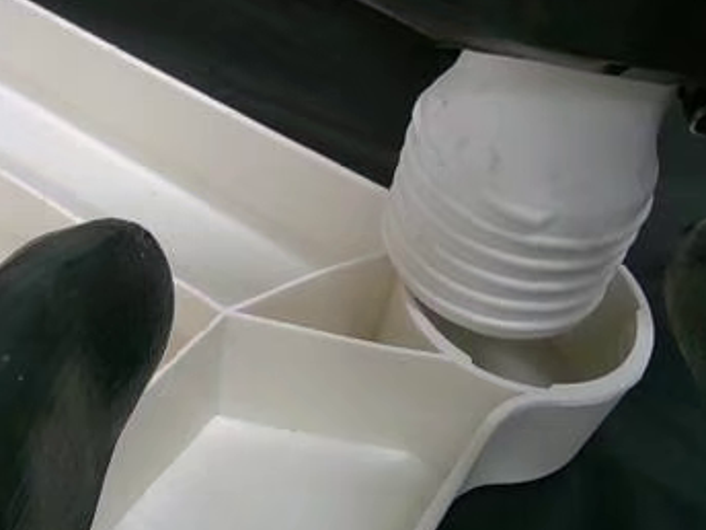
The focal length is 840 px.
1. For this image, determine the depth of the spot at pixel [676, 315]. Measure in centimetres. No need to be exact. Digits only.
10
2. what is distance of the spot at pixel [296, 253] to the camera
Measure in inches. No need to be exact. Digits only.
8
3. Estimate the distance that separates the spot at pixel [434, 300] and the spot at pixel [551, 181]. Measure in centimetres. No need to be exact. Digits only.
3
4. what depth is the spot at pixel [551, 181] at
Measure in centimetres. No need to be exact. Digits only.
14
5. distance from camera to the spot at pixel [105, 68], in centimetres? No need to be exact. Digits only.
22
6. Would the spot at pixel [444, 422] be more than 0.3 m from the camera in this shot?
no
